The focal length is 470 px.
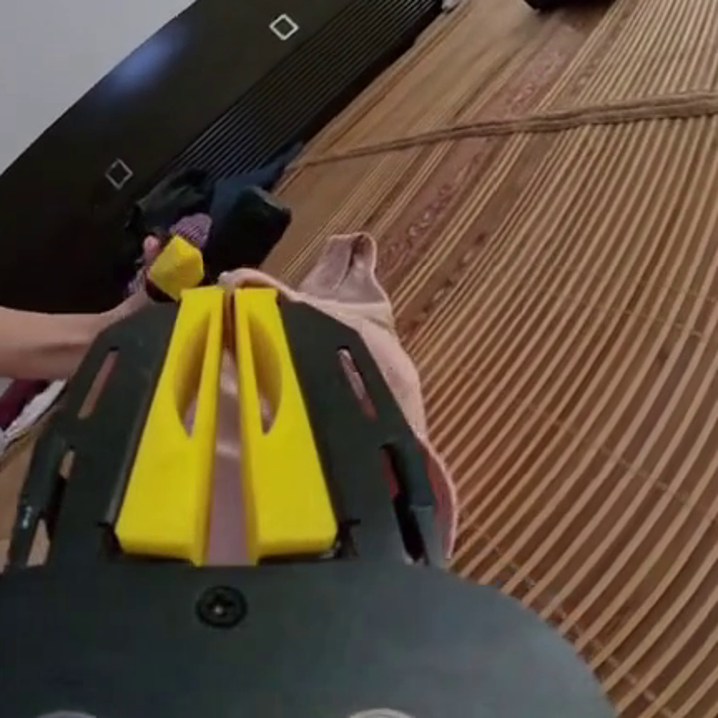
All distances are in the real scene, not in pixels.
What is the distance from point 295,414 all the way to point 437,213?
331mm

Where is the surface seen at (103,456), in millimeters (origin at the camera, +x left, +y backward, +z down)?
(39, -68, 17)

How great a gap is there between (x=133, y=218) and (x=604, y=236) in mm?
868

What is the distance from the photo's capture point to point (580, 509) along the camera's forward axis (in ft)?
0.573

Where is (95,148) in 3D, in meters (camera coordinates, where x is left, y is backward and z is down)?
(0.650, -0.956, -0.513)

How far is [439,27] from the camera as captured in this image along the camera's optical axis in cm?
93.4

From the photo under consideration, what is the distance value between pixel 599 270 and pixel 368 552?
0.725ft

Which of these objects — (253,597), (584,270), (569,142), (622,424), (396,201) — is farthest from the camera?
(396,201)

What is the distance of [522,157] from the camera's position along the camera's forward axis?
0.345m

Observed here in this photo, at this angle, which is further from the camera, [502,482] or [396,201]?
[396,201]

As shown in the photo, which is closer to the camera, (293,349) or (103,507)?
(103,507)

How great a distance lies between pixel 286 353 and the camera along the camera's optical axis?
0.093m

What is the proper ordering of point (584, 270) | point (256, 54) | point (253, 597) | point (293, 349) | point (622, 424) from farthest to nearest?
point (256, 54), point (584, 270), point (622, 424), point (293, 349), point (253, 597)

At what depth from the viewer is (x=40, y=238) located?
964mm

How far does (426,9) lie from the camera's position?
117.9 cm

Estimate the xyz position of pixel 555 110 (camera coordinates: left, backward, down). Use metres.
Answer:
(-0.177, -0.349, -0.191)

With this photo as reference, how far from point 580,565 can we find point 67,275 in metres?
1.201

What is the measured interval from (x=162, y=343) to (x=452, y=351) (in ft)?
0.682

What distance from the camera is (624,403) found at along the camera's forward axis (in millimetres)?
187

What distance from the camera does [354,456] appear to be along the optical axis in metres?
0.078

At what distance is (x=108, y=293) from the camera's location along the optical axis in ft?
3.465

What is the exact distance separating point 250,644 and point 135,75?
128.3cm
